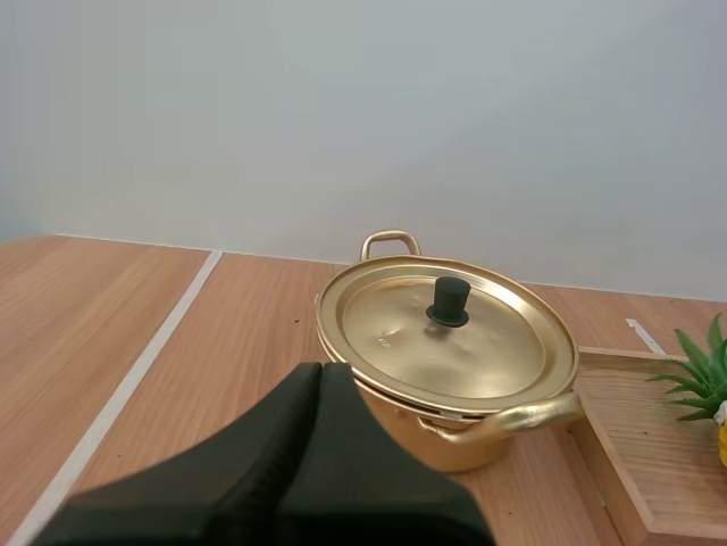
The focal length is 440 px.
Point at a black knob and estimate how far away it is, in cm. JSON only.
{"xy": [449, 300], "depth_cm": 27.6}
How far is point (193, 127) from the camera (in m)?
0.43
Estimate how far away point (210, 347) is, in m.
0.35
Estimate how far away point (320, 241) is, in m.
0.48
